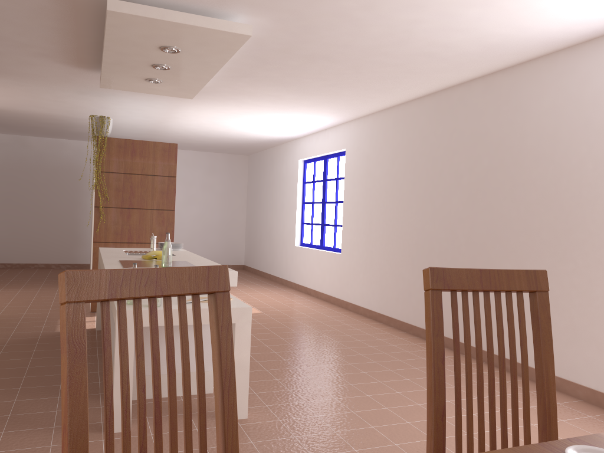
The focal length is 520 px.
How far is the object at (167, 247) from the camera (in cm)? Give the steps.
Endpoints: (167, 232), (166, 266)
Physical size ≈ 22.9 cm
Apparent size = √((167 - 166)² + (266 - 232)²) = 34 px
Depth = focal length × physical size / apparent size = 520 × 22.9 / 34 = 350.2 cm
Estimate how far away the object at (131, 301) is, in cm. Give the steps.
Endpoints: (134, 262), (129, 304)
Physical size ≈ 23.9 cm
Apparent size = √((134 - 129)² + (304 - 262)²) = 42 px
Depth = focal length × physical size / apparent size = 520 × 23.9 / 42 = 295.9 cm
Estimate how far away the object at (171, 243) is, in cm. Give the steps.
Endpoints: (157, 243), (183, 243)
Physical size ≈ 25.4 cm
Apparent size = 183 - 157 = 26 px
Depth = focal length × physical size / apparent size = 520 × 25.4 / 26 = 508.0 cm
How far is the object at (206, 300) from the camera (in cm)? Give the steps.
Endpoints: (185, 302), (232, 297)
Physical size ≈ 28.7 cm
Apparent size = √((232 - 185)² + (302 - 297)²) = 47 px
Depth = focal length × physical size / apparent size = 520 × 28.7 / 47 = 317.5 cm
